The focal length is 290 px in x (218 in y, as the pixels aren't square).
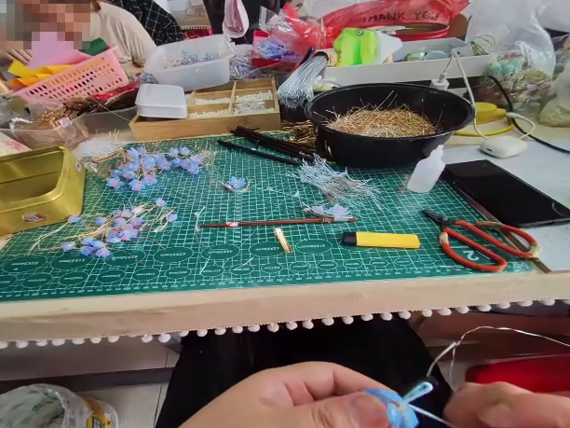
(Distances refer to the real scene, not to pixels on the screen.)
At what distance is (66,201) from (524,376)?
3.962 feet

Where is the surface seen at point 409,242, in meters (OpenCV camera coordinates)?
(0.136, 0.043, 0.331)

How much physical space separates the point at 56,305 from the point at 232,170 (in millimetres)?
341

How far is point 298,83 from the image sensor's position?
54.9cm

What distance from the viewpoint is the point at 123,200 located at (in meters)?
0.428

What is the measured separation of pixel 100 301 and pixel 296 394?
0.772 feet

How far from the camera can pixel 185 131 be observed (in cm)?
60.0

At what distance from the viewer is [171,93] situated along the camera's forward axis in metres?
0.635

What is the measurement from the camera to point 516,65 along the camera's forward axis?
600mm

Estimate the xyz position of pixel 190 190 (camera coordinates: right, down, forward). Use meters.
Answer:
(-0.144, -0.046, 0.443)

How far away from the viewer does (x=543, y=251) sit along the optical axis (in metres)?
0.319

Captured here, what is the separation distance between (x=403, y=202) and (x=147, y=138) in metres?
0.504

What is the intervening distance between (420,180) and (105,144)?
586 millimetres

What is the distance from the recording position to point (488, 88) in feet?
2.080

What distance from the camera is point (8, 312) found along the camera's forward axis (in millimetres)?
270

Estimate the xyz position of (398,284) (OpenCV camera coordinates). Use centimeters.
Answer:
(11.1, 9.4, 29.0)

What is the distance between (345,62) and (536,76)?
0.331 metres

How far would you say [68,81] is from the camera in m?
0.604
